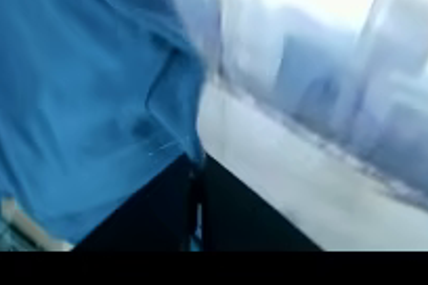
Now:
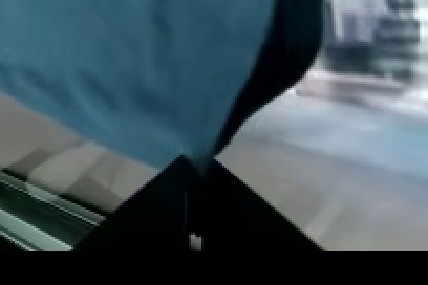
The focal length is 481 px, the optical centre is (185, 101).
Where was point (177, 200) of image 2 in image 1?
on the gripper
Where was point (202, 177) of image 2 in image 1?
on the gripper
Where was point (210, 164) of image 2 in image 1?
on the gripper
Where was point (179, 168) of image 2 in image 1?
on the gripper
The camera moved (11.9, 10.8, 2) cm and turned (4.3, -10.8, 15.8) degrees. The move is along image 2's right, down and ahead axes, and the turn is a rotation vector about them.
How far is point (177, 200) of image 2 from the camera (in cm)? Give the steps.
In image 1: it moves with the camera, so can't triangulate
Estimated depth ≈ 12.5 cm
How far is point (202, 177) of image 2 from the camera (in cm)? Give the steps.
In image 1: it moves with the camera, so can't triangulate
Estimated depth ≈ 14.3 cm
